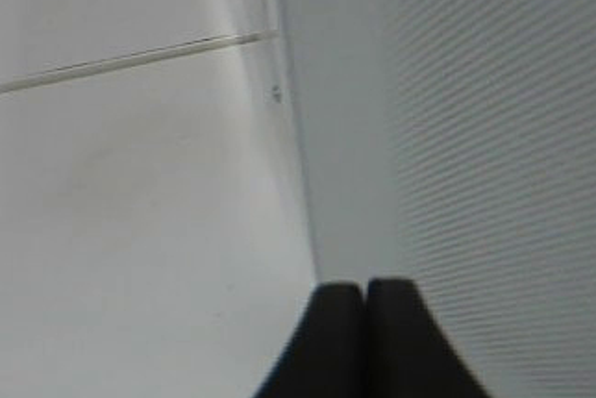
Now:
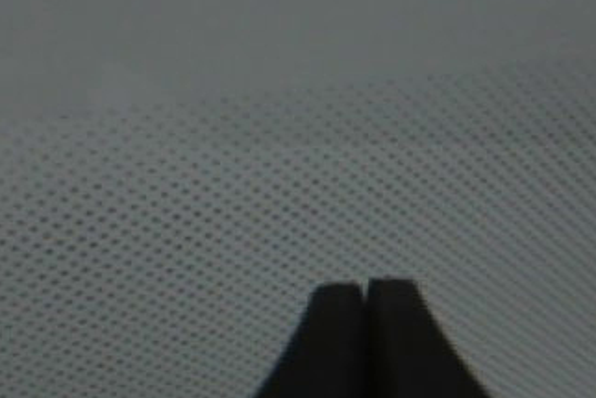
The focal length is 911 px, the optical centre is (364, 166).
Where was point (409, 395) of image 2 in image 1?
on the gripper
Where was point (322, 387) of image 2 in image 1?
on the gripper
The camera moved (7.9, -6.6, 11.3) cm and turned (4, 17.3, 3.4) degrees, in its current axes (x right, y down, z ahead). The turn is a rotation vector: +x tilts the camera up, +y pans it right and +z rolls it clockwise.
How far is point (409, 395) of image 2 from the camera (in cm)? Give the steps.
Same point in image 1: it moves with the camera, so can't triangulate
Depth by eye ≈ 8.9 cm
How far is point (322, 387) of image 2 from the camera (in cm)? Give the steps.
Same point in image 1: it moves with the camera, so can't triangulate
Depth by eye ≈ 9.0 cm
